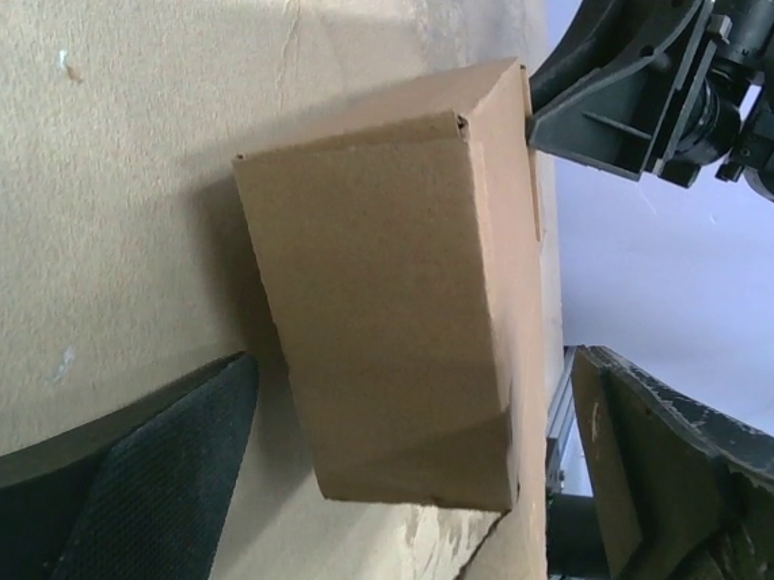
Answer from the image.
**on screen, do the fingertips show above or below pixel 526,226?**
Below

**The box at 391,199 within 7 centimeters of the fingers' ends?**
Yes

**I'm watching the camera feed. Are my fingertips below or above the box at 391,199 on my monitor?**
Below

